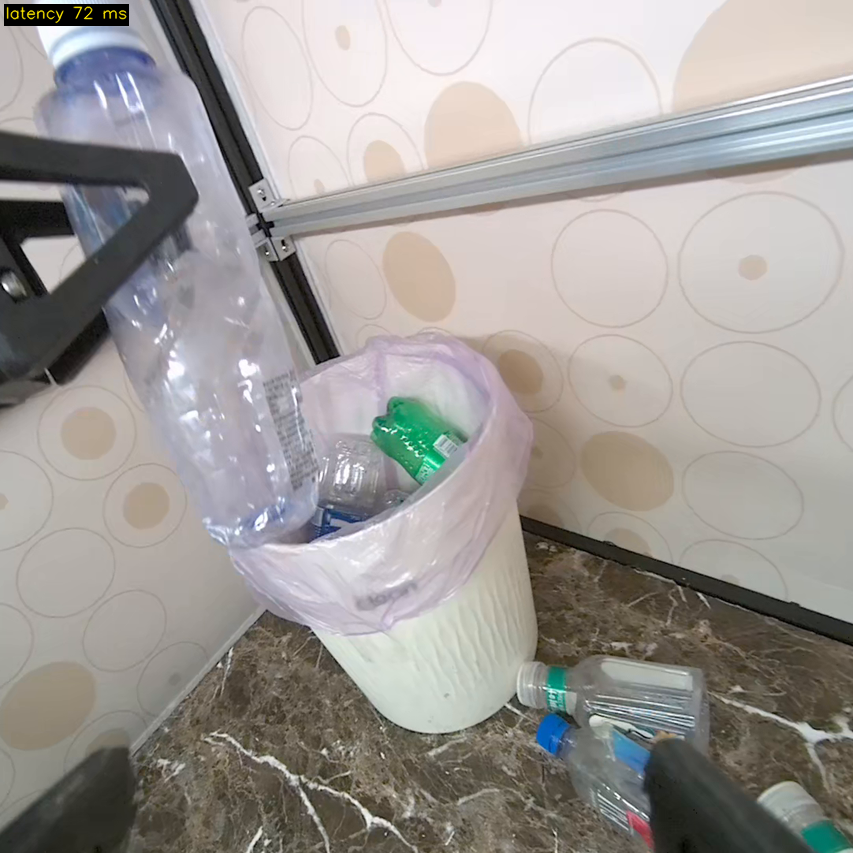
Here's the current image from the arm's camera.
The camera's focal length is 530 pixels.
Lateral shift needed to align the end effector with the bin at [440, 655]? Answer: Right by 4.8 centimetres
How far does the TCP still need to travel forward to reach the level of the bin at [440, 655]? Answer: Approximately 28.0 centimetres
